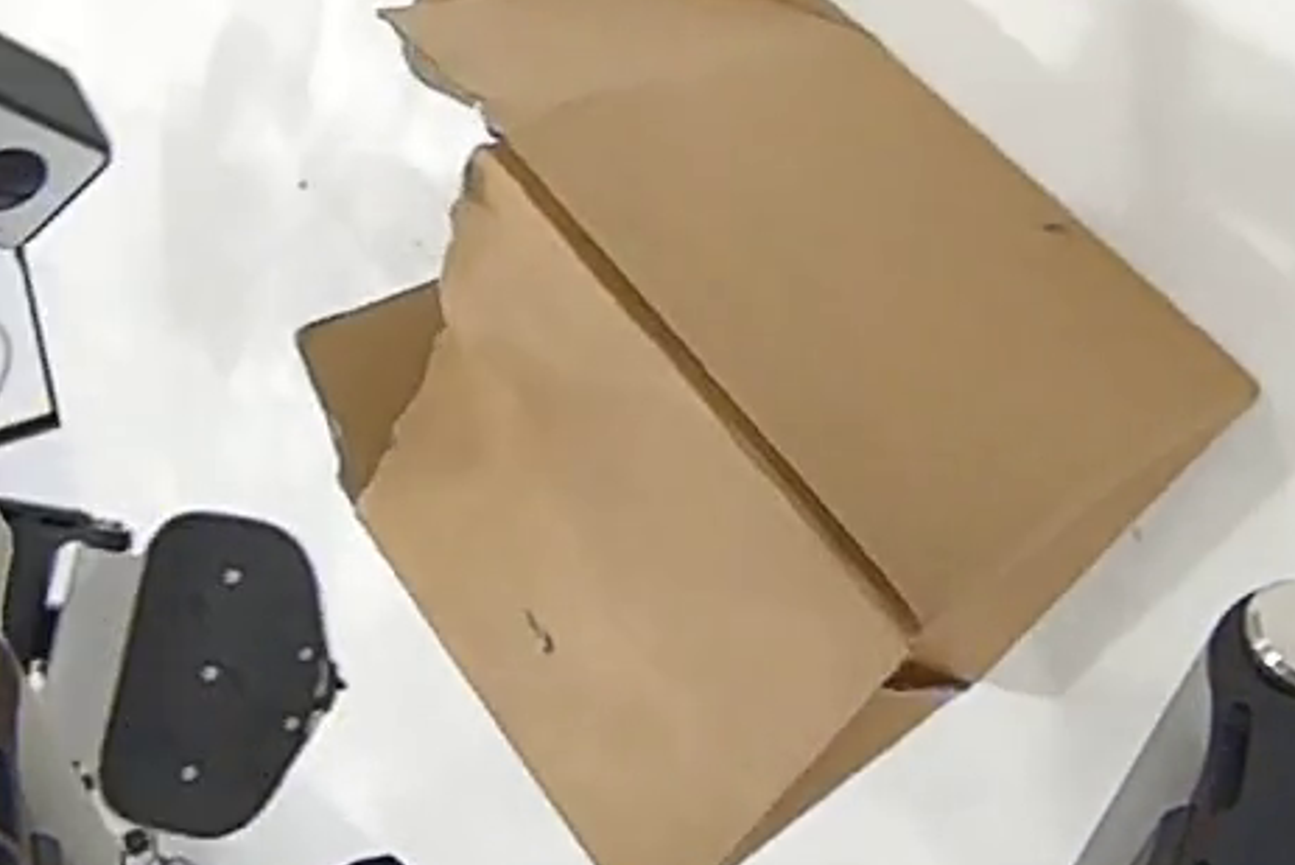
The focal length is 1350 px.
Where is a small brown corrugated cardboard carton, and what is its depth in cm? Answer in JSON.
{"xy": [762, 398], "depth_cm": 14.6}
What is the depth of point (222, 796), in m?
0.25
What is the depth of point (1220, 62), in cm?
17.7
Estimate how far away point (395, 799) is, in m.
0.45
